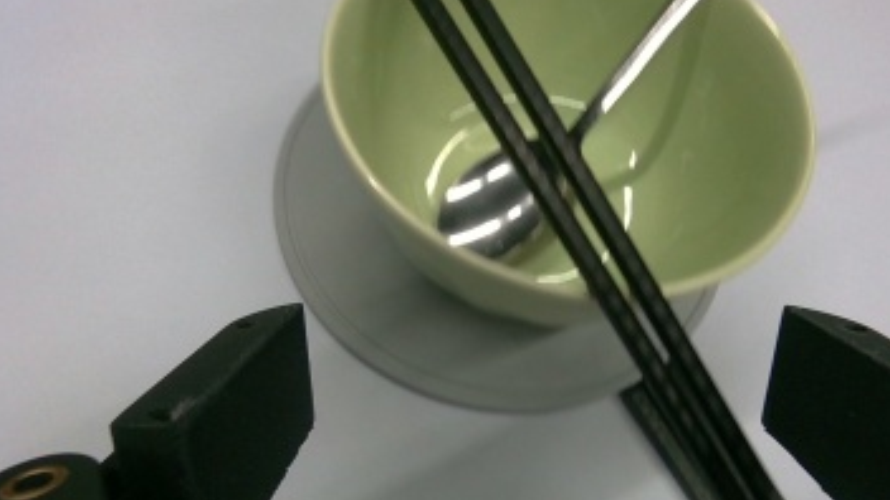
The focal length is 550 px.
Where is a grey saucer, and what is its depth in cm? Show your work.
Pixel: (484, 362)
Endpoints: (278, 175), (563, 405)
Apparent size = sqrt((563 - 278)^2 + (405 - 175)^2) = 366 px
Physical size: about 12.0 cm
Distance from the camera = focal length * physical size / apparent size = 550 * 12.0 / 366 = 18.0 cm
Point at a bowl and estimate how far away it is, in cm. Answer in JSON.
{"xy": [701, 145], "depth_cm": 17.1}
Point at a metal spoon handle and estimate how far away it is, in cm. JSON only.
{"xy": [600, 99], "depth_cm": 16.2}
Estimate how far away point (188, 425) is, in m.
0.060
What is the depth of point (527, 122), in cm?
18.9
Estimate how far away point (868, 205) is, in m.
0.219
